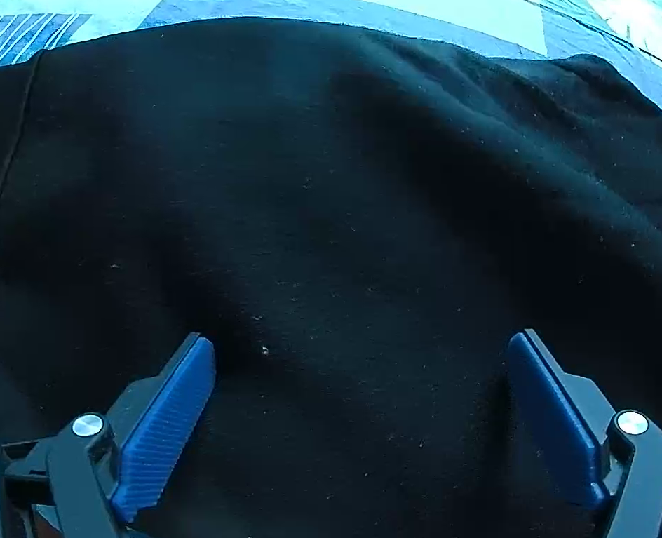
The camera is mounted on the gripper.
From where the picture was taken, the surface at (652, 318) is about 10.7 centimetres away.
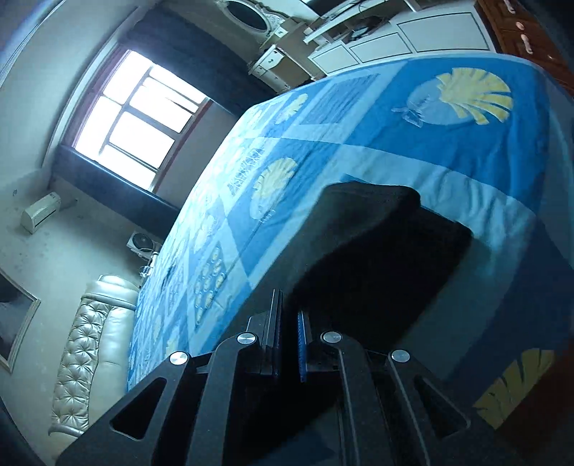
From where the picture was taken, the surface at (253, 273) is about 30.0 centimetres away.
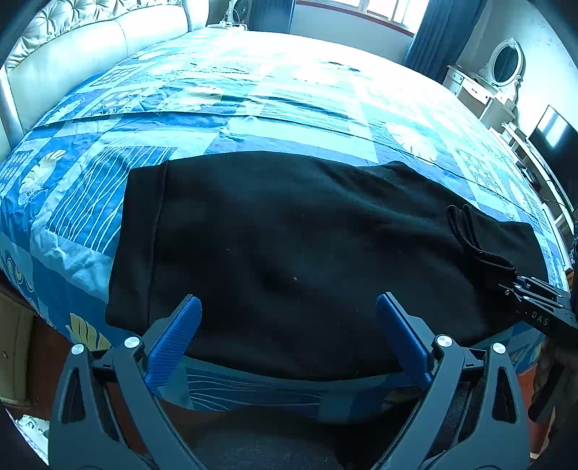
From where the picture was taken, the surface at (150, 288) is about 13.3 centimetres away.
